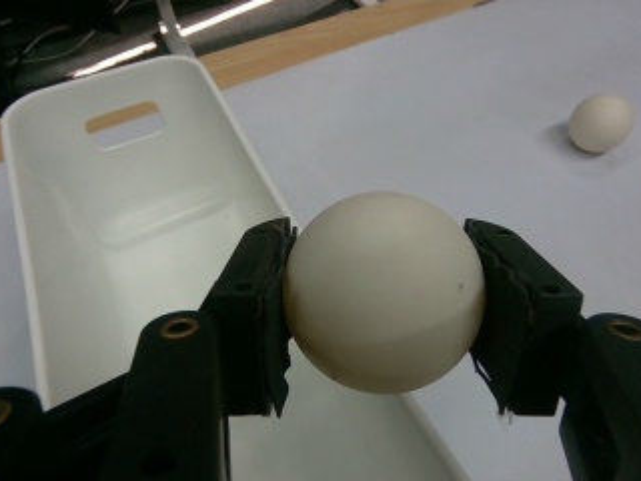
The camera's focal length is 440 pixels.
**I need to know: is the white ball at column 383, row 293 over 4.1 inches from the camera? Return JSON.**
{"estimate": false}

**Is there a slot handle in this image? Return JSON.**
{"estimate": true}

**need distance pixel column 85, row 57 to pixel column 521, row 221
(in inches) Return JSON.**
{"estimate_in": 71.5}

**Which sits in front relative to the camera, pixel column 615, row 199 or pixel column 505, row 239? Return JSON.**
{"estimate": "pixel column 505, row 239"}

